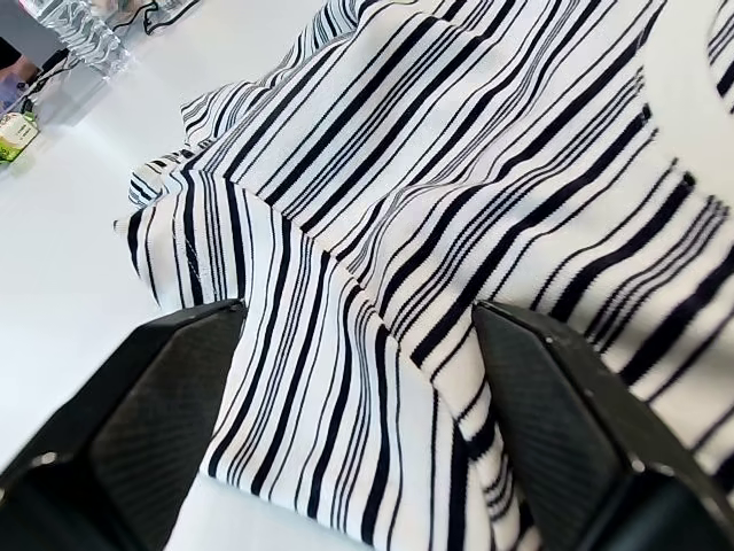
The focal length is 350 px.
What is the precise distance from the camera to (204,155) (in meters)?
0.17

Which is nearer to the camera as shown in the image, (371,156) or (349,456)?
(349,456)

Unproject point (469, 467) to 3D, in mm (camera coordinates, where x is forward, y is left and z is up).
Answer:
(80, -23, -40)

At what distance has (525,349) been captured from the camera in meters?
0.07

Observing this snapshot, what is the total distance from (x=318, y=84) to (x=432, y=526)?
0.585 feet

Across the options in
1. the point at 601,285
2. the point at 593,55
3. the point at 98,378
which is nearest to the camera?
the point at 98,378

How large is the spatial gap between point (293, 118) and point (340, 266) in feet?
0.28

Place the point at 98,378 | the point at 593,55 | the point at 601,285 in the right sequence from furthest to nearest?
the point at 593,55 > the point at 601,285 > the point at 98,378

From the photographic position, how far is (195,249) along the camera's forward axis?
14.0 cm

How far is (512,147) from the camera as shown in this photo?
119mm

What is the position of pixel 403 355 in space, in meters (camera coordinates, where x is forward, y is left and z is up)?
(0.097, -0.009, -0.017)

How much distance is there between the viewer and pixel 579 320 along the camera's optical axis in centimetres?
8.6

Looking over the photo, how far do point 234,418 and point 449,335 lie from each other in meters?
0.08

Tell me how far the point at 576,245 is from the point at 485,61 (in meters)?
0.10

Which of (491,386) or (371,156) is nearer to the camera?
(491,386)

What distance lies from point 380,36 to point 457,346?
14.7cm

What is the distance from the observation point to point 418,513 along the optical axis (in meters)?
0.08

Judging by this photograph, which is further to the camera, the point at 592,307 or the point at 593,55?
the point at 593,55

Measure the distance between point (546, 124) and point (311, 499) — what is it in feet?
0.45

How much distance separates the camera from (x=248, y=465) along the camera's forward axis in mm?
108

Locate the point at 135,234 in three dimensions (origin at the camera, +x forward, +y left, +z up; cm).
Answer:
(15.2, 10.2, 2.6)

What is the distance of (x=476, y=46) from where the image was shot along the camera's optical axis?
0.487ft

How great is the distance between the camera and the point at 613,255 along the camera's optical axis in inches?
3.39
